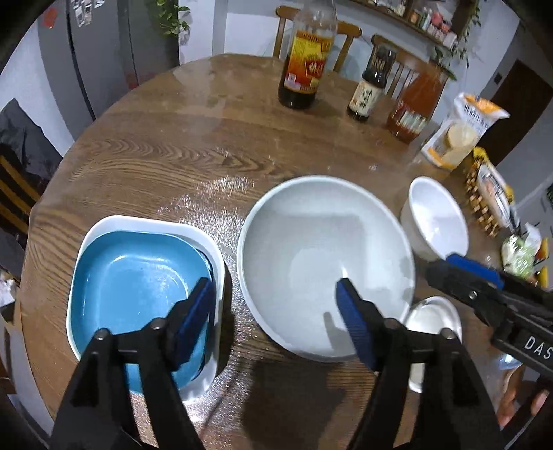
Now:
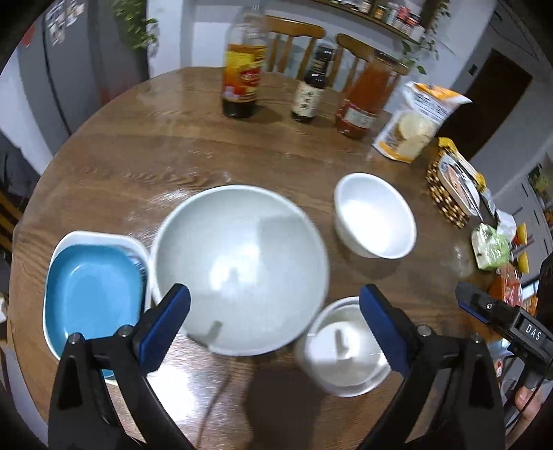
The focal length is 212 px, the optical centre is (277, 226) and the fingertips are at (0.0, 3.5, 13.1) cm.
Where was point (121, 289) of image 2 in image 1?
[174, 284]
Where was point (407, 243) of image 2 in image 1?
[462, 250]
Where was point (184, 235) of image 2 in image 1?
[271, 226]
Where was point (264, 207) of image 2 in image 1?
[354, 202]
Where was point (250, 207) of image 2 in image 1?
[339, 201]
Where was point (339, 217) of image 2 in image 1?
[414, 220]
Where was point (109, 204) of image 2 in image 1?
[151, 185]
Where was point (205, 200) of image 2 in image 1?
[293, 191]
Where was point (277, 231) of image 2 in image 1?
[365, 228]
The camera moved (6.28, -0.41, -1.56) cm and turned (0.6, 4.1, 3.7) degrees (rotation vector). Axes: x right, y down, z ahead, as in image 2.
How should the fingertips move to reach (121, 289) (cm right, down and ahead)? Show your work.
Same point in image 1: (174, 284)
Lens distortion: too large to triangulate
Estimated depth ≈ 15.8 cm
Right of the camera ≈ -15.1 cm
Down from the camera ≈ 6.1 cm
Offset = (right, down, depth) - fingertips = (-15.1, 6.1, 15.8) - (0.0, 3.5, 13.1) = (-15.1, 2.6, 2.7) cm
Would closing now pinch that exact spot? no
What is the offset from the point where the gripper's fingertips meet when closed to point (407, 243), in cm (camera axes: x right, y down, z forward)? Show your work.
Same point in image 1: (462, 250)
Lens distortion: too large to triangulate
Estimated depth ≈ 22.0 cm
Right of the camera ≈ 15.6 cm
Down from the camera ≈ 2.1 cm
Offset = (right, down, depth) - fingertips = (15.6, 2.1, 22.0) - (0.0, 3.5, 13.1) = (15.6, -1.4, 8.9) cm
Would closing now pinch that exact spot? no
